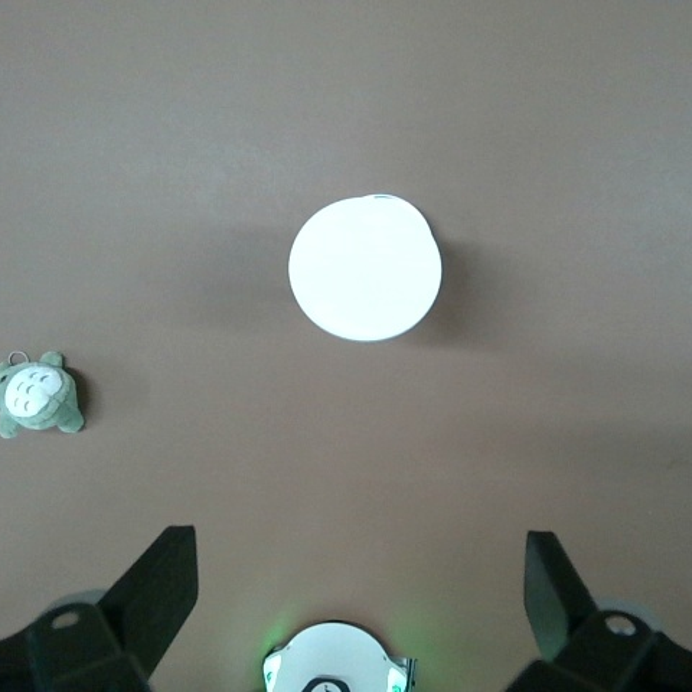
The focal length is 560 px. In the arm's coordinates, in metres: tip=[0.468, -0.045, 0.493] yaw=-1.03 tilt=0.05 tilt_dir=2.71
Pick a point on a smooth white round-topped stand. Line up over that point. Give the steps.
Smooth white round-topped stand: pixel (365, 258)
Going straight down, the gripper lands at: (405, 355)
Gap right in the image ≈ -0.023 m
Gap up in the image ≈ 0.102 m
Image right, in the arm's axes = (cos(yaw), sin(yaw)) = (cos(-1.03), sin(-1.03)) = (0.515, -0.857)
Image up, in the arm's axes = (-sin(yaw), cos(yaw)) = (0.857, 0.515)
Move = gap right × image right + gap up × image up = -0.023 × (0.515, -0.857) + 0.102 × (0.857, 0.515) = (0.076, 0.072) m
Goal = tip + move = (0.468, -0.045) + (0.076, 0.072) = (0.544, 0.027) m
Length of the move = √(0.076² + 0.072²) = 0.105 m
Already lined up (within 0.02 m)? 0.105 ≥ 0.02, so no
